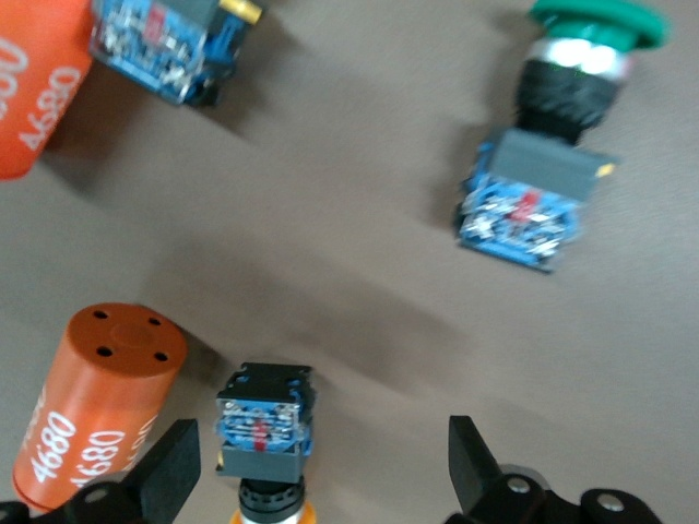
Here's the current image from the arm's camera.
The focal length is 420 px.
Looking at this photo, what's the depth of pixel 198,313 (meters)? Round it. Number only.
0.19
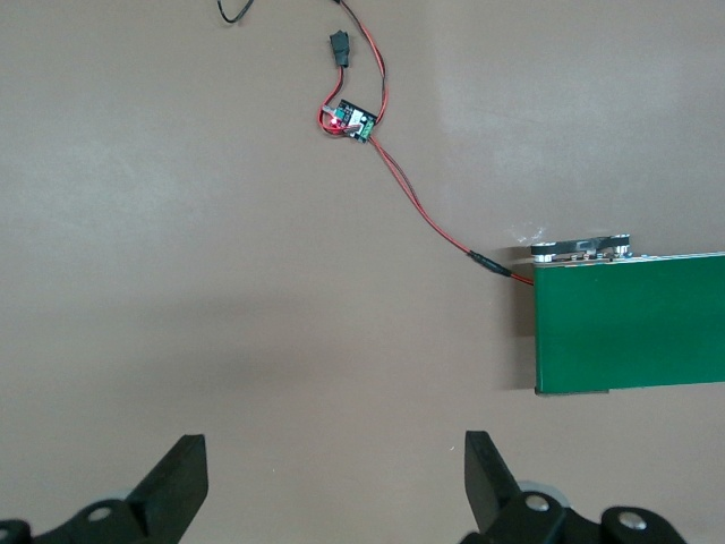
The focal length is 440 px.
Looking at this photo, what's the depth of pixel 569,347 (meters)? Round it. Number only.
0.50
